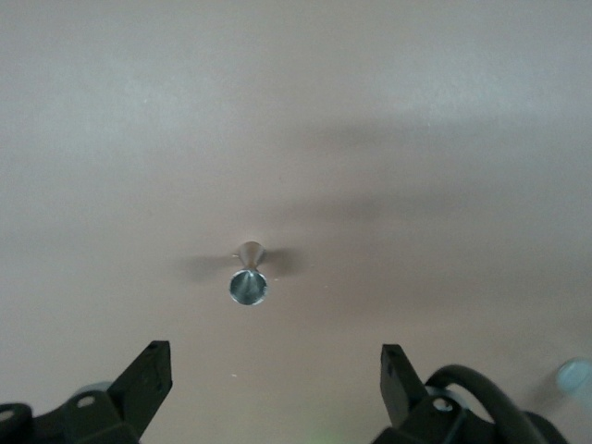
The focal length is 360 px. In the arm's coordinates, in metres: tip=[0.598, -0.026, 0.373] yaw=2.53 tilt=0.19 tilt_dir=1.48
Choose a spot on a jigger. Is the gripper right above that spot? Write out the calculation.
Jigger: pixel (248, 277)
Where the gripper would land: (267, 203)
Offset right in the picture: about -0.027 m
Offset up in the picture: about -0.073 m
Picture right, in the arm's axes = (cos(yaw), sin(yaw)) = (cos(2.53), sin(2.53)) = (-0.819, 0.574)
Picture up, in the arm's axes = (-sin(yaw), cos(yaw)) = (-0.574, -0.819)
Move = offset right * picture right + offset up * picture up = -0.027 * (-0.819, 0.574) + (-0.073) * (-0.574, -0.819) = (0.064, 0.044) m
Goal = tip + move = (0.598, -0.026) + (0.064, 0.044) = (0.662, 0.018) m
Length of the move = sqrt(0.064^2 + 0.044^2) = 0.078 m
Lined up (within 0.02 m)? 0.078 >= 0.02, so no
